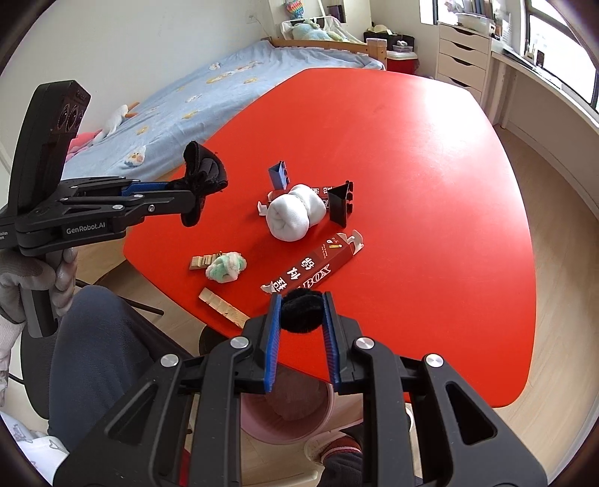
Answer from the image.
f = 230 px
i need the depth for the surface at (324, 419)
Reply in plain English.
From where the picture was taken, the surface at (324, 419) is about 322 millimeters away.

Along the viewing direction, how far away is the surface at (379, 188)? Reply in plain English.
From the lens, the surface at (379, 188) is about 244 millimeters away.

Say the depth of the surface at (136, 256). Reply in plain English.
In this image, the depth of the surface at (136, 256) is roughly 250 millimeters.

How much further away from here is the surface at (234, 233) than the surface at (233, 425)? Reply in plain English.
From the camera, the surface at (234, 233) is more distant than the surface at (233, 425) by 197 millimeters.

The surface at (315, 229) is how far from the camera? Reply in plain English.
From the look of it, the surface at (315, 229) is 226 millimeters from the camera.

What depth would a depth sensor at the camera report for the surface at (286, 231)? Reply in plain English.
Relative to the camera, the surface at (286, 231) sits at a depth of 200 millimeters.

